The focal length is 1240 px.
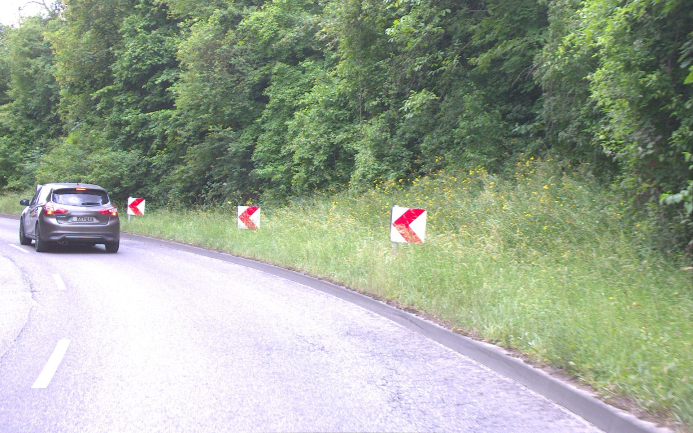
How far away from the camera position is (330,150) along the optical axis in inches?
1165

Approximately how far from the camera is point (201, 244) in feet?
94.1

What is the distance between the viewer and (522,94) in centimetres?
2456

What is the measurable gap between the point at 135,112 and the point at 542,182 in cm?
2485

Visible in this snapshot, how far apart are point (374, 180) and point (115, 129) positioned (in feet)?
61.8

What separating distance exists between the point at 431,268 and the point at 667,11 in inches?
156

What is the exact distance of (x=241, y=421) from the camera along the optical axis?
8280mm

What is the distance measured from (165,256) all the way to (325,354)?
15417mm

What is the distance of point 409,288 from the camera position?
601 inches

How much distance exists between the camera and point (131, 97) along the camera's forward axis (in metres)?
41.8

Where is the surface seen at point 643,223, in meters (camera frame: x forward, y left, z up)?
(16.13, -3.91, -0.15)

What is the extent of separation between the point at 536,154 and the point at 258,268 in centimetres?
563

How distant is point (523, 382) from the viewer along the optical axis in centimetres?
983

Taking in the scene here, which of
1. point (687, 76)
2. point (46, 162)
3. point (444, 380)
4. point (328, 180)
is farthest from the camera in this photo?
point (46, 162)

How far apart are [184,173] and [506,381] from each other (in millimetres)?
28861

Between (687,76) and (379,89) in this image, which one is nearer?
(687,76)

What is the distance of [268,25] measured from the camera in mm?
32347

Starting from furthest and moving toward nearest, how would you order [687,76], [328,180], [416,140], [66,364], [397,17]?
1. [328,180]
2. [416,140]
3. [397,17]
4. [687,76]
5. [66,364]

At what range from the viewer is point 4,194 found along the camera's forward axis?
4962 cm

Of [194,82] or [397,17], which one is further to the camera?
[194,82]

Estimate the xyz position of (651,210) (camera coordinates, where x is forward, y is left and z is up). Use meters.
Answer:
(16.47, -4.09, 0.02)

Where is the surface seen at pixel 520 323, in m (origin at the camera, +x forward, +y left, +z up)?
(10.95, -1.56, -0.98)

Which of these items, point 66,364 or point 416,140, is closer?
point 66,364
